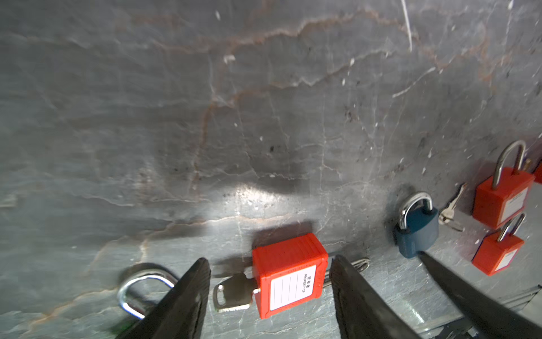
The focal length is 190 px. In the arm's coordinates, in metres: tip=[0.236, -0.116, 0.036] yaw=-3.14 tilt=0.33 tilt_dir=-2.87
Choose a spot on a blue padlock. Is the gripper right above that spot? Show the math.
Blue padlock: at (417, 232)
Spot straight below the gripper: (254, 230)
Offset right in the picture ~ 0.133 m
Offset up in the picture ~ -0.026 m
Picture right, in the arm's axes = (cos(yaw), sin(yaw)) = (cos(-3.14), sin(-3.14)) = (-1.000, -0.002)
Picture up, in the arm's axes = (-sin(yaw), cos(yaw)) = (0.002, -1.000)
Move = offset right * picture right + offset up * picture up = 0.133 * (-1.000, -0.002) + (-0.026) * (0.002, -1.000) = (-0.133, 0.026) m
Target = tip + move = (0.236, -0.116) + (-0.133, 0.026) = (0.103, -0.090) m
Length of the move = sqrt((-0.133)**2 + 0.026**2) = 0.136 m
Lined up (within 0.02 m)? 0.136 >= 0.02, so no
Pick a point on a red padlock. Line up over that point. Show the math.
Red padlock: at (289, 276)
Spot straight below the gripper: (254, 230)
Offset right in the picture ~ 0.016 m
Offset up in the picture ~ -0.020 m
Picture right, in the arm's axes = (cos(yaw), sin(yaw)) = (cos(-3.14), sin(-3.14)) = (-1.000, -0.002)
Picture up, in the arm's axes = (-sin(yaw), cos(yaw)) = (0.002, -1.000)
Move = offset right * picture right + offset up * picture up = 0.016 * (-1.000, -0.002) + (-0.020) * (0.002, -1.000) = (-0.016, 0.020) m
Target = tip + move = (0.236, -0.116) + (-0.016, 0.020) = (0.220, -0.096) m
Length of the move = sqrt((-0.016)**2 + 0.020**2) = 0.026 m
Lined up before moving (within 0.02 m)? 0.026 >= 0.02, so no
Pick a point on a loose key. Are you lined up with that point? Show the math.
Loose key: at (450, 210)
Spot straight below the gripper: (254, 230)
Offset right in the picture ~ 0.195 m
Offset up in the picture ~ -0.027 m, ignoring height (the point only appears above the landing spot because of the viewpoint)
Picture right, in the arm's axes = (cos(yaw), sin(yaw)) = (cos(-3.14), sin(-3.14)) = (-1.000, -0.002)
Picture up, in the arm's axes = (-sin(yaw), cos(yaw)) = (0.002, -1.000)
Move = offset right * picture right + offset up * picture up = 0.195 * (-1.000, -0.002) + (-0.027) * (0.002, -1.000) = (-0.195, 0.027) m
Target = tip + move = (0.236, -0.116) + (-0.195, 0.027) = (0.041, -0.089) m
Length of the move = sqrt((-0.195)**2 + 0.027**2) = 0.197 m
Lined up (within 0.02 m)? 0.197 >= 0.02, so no
